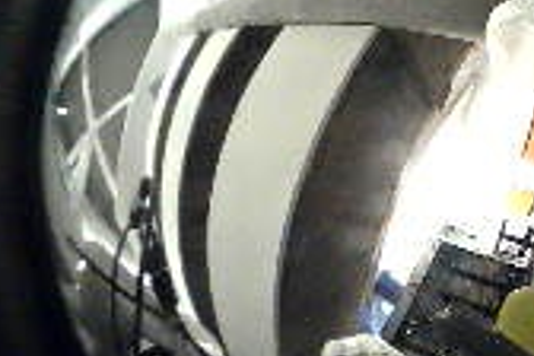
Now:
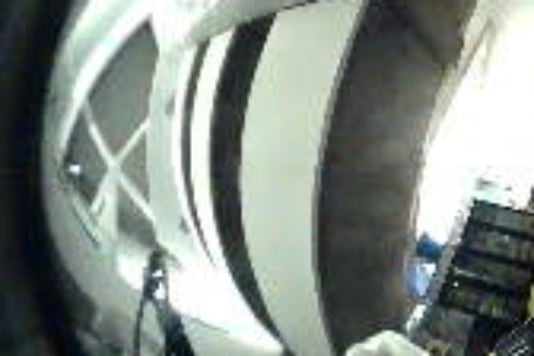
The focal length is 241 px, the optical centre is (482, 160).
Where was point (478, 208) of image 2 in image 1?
[443, 250]
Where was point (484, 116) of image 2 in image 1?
[459, 160]
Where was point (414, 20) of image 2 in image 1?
[411, 59]
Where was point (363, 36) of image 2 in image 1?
[365, 64]
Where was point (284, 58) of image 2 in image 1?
[285, 68]
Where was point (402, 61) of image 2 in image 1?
[394, 94]
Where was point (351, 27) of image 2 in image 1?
[356, 53]
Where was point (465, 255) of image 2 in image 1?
[428, 294]
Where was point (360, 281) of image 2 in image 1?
[318, 305]
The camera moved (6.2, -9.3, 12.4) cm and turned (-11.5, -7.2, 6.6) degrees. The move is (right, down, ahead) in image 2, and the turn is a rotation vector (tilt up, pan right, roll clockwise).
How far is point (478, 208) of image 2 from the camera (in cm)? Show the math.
Match in image 1: (443, 250)
Lens distortion: small
With the camera's turn undone = (443, 250) rotated by (11.5, 7.2, -6.6) degrees = (482, 199)
Parallax in y = 199 - 208 = -9 px, too small to triangulate
Estimated depth: about 431.7 cm
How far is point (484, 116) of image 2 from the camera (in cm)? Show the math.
Match in image 1: (459, 160)
Lens distortion: small
With the camera's turn undone = (459, 160) rotated by (11.5, 7.2, -6.6) degrees = (487, 112)
Parallax in y = 112 - 116 = -4 px, too small to triangulate
Estimated depth: about 504.3 cm
